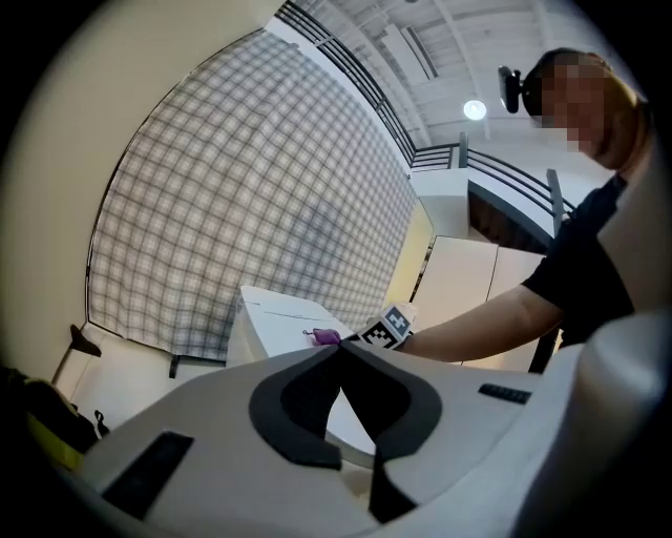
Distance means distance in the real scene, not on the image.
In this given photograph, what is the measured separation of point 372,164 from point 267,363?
1.274m

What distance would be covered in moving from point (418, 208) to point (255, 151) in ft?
5.610

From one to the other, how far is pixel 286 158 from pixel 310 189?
198 millimetres

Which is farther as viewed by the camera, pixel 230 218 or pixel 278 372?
pixel 230 218

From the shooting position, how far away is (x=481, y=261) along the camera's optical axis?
170.3 cm

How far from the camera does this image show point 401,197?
4.500 feet

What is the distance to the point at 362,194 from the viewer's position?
1.029 m

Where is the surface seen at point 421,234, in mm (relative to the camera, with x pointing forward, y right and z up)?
(1845, 1052, 408)

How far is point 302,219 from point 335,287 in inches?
19.57

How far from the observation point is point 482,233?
287.3 cm

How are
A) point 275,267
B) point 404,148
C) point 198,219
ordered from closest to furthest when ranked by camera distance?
point 198,219 → point 275,267 → point 404,148

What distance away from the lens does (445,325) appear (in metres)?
0.271

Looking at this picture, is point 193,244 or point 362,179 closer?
point 193,244

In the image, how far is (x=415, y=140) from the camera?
350.5 centimetres

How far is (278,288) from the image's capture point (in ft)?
2.539

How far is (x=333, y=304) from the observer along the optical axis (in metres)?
1.077

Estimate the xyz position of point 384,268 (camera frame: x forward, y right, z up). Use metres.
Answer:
(1.425, 0.429, -0.013)

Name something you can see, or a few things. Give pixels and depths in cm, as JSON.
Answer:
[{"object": "toilet", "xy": [275, 319], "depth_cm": 42.8}]
